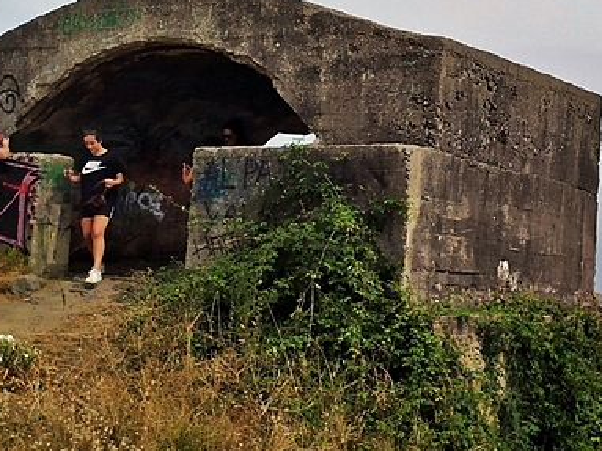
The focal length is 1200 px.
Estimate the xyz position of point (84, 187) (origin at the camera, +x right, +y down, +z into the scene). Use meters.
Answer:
(-2.14, -0.38, 11.92)

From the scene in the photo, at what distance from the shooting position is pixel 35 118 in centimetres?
1198

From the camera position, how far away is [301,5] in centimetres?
1020

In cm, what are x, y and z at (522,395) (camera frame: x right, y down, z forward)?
(164, 125, 886)

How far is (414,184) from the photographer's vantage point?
846cm

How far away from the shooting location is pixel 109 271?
12441 mm

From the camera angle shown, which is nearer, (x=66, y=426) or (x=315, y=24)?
(x=66, y=426)

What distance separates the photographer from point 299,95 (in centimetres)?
1018

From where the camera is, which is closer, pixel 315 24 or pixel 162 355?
pixel 162 355

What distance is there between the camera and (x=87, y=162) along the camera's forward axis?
43.0ft

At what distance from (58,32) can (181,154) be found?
3.51m

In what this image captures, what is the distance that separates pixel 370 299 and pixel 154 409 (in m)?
1.86

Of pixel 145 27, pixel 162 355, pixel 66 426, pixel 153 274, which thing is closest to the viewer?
pixel 66 426

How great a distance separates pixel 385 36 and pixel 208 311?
9.60 feet

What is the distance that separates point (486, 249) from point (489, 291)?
342 millimetres

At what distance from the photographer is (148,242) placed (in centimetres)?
1461

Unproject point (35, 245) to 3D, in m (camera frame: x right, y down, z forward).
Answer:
(-2.38, 0.18, 10.87)

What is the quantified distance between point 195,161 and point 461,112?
2.19m

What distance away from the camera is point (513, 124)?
33.7 feet

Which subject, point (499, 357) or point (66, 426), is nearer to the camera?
point (66, 426)

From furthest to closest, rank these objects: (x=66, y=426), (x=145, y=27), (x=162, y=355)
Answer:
(x=145, y=27), (x=162, y=355), (x=66, y=426)

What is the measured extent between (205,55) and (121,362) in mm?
4787

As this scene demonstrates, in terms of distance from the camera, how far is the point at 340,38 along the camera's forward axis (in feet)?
32.8
